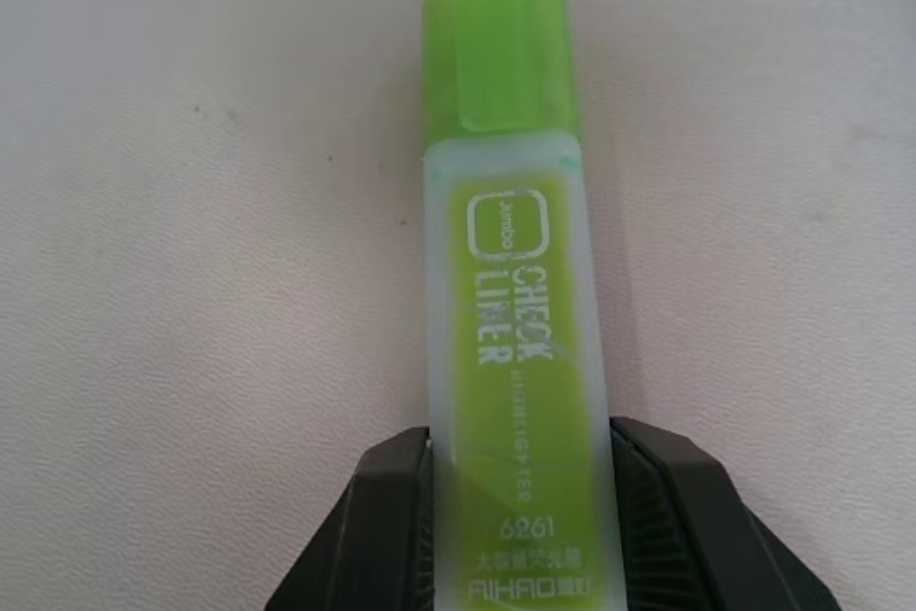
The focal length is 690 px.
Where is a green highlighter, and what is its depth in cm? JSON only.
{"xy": [528, 561], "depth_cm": 8.4}
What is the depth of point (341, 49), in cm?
13.2
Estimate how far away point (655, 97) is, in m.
0.124
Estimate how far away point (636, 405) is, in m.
0.110
